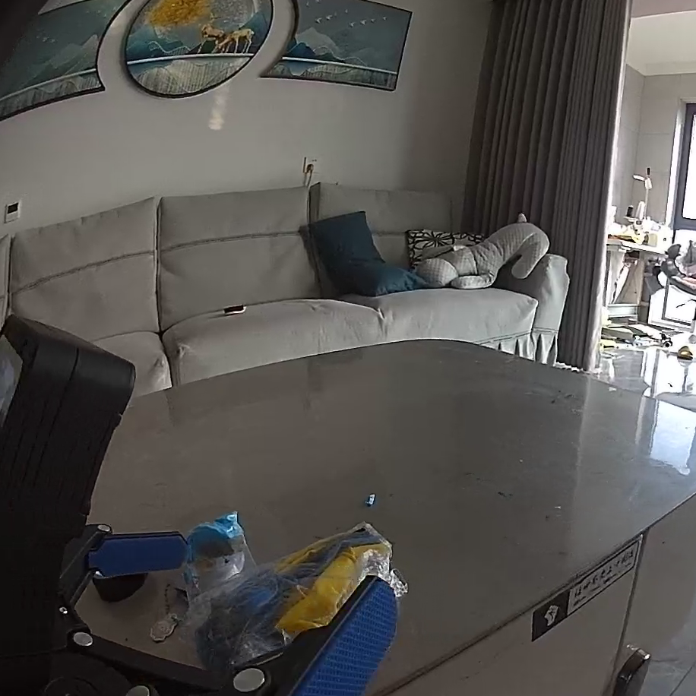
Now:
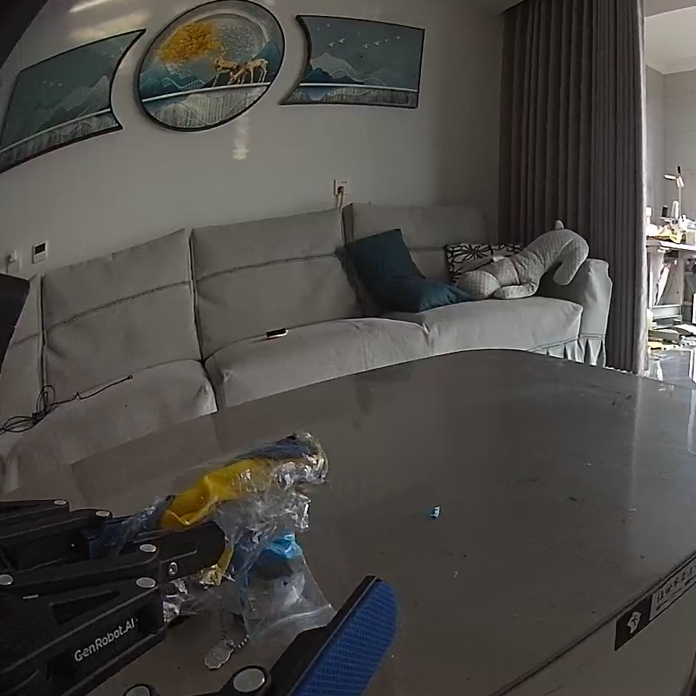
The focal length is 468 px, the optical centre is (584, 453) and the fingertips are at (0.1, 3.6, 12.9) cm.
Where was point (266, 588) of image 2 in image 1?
[208, 565]
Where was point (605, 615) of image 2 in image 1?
[522, 606]
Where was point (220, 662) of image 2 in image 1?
[165, 634]
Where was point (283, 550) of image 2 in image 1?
[225, 529]
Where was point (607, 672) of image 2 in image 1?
[523, 662]
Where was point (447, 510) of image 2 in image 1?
[385, 498]
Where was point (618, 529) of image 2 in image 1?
[543, 525]
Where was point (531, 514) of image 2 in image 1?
[465, 505]
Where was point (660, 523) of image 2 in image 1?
[589, 521]
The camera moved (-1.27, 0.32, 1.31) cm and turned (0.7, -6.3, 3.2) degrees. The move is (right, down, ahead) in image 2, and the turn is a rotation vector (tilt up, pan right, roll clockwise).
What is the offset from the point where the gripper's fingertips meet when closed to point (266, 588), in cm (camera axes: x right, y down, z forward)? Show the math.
Same point in image 1: (208, 565)
Lens distortion: too large to triangulate
Depth ≈ 20.9 cm
Right of the camera ≈ -17.8 cm
Down from the camera ≈ 7.6 cm
From the fingertips = (right, down, depth) - fingertips = (-17.8, 7.6, 20.9) - (0.1, 3.6, 12.9) = (-17.9, 4.0, 8.0) cm
If I closed now, would that point be between the fingertips? no
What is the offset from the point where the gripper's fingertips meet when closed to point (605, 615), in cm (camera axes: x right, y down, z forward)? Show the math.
Same point in image 1: (522, 606)
Lens distortion: too large to triangulate
Depth ≈ 23.8 cm
Right of the camera ≈ 1.1 cm
Down from the camera ≈ 8.6 cm
From the fingertips = (right, down, depth) - fingertips = (1.1, 8.6, 23.8) - (0.1, 3.6, 12.9) = (1.0, 5.0, 10.9) cm
If I closed now, would that point be between the fingertips? no
